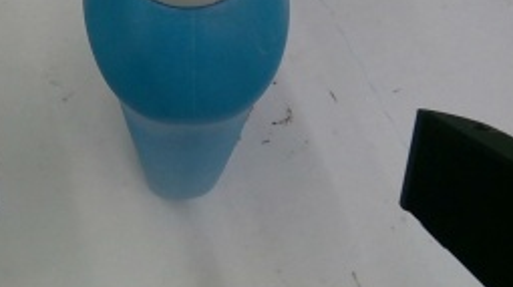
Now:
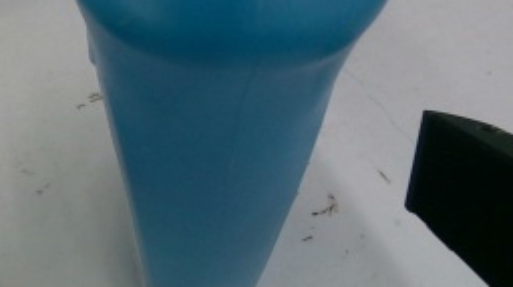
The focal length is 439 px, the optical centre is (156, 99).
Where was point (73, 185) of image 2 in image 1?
[90, 95]
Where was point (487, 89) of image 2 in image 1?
[438, 22]
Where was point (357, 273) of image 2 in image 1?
[297, 168]
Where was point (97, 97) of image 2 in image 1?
hidden
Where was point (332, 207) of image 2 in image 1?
[288, 119]
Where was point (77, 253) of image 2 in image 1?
[95, 147]
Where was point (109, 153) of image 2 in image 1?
hidden
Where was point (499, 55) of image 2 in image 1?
out of view
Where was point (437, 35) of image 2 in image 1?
out of view
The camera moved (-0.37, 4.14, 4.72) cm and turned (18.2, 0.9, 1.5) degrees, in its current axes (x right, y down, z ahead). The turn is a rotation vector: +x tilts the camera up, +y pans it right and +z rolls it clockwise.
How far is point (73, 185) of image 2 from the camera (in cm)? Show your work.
Match in image 1: (90, 95)
Lens distortion: small
Corrected for the turn = (90, 95) rotated by (-18.2, -0.9, -1.5) degrees = (81, 241)
Disparity in y = 241 - 185 = 56 px
Pixels from centre = 241 - 99 = 142 px
Depth = (focal length · move down - pixels from centre · move ahead) / disparity = (439 · 4.14 - 142 · 4.72) / 56 = (1817.46 - 670.24) / 56 = 1147.22 / 56 = 20.5 cm
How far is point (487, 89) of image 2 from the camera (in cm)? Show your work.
Match in image 1: (438, 22)
Lens distortion: small
Corrected for the turn = (438, 22) rotated by (-18.2, -0.9, -1.5) degrees = (426, 156)
Disparity in y = 156 - 89 = 67 px
Pixels from centre = 156 - 99 = 57 px
Depth = (focal length · move down - pixels from centre · move ahead) / disparity = (439 · 4.14 - 57 · 4.72) / 67 = (1817.46 - 269.04) / 67 = 1548.42 / 67 = 23.1 cm
